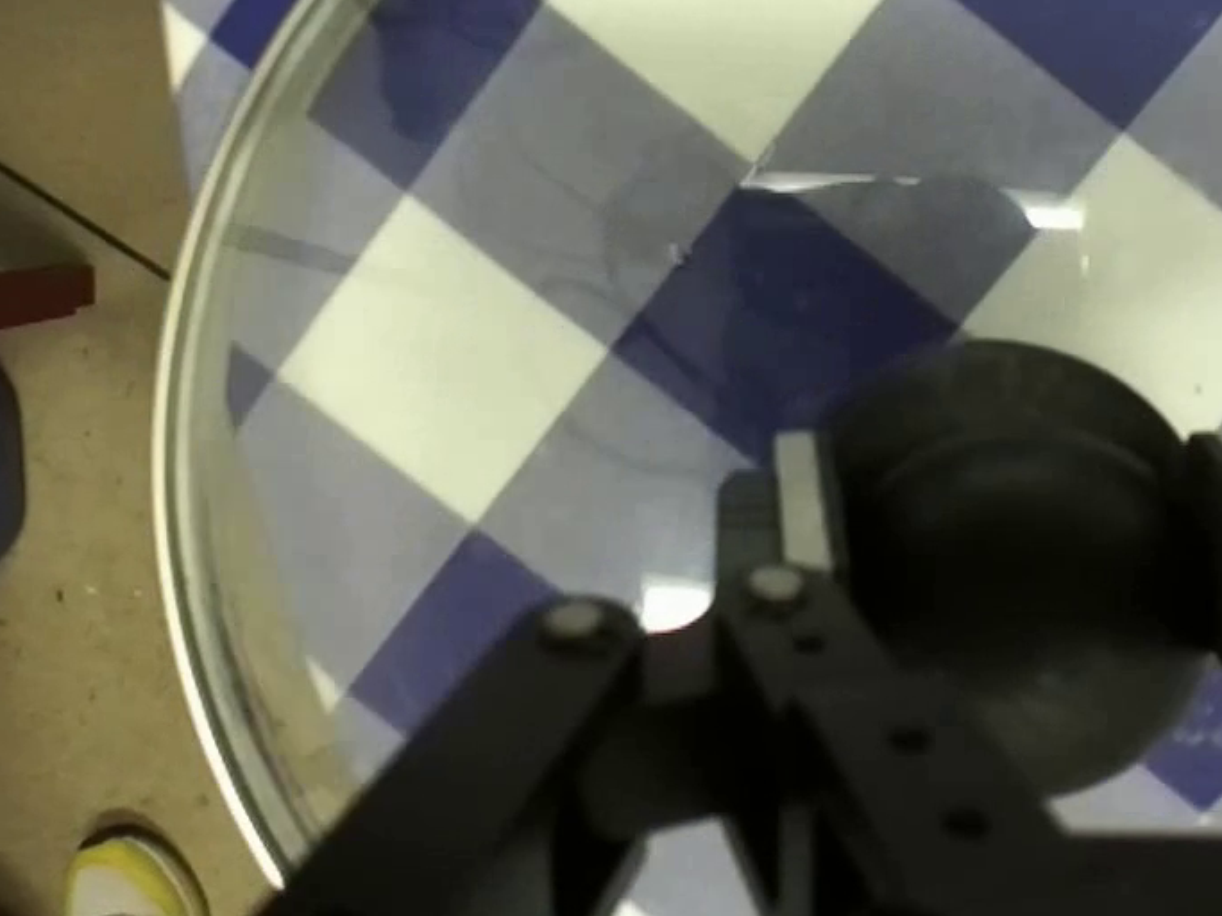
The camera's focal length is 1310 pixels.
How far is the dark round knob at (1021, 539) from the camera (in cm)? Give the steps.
Real size ≈ 5.6 cm
Edges: (983, 339), (1069, 790)
Apparent size = √((1069 - 983)² + (790 - 339)²) = 459 px
Depth = focal length · real size / apparent size = 1310 · 5.6 / 459 = 16.0 cm
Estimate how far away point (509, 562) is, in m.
0.24
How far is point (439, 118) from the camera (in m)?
0.22
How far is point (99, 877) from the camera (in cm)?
105.3
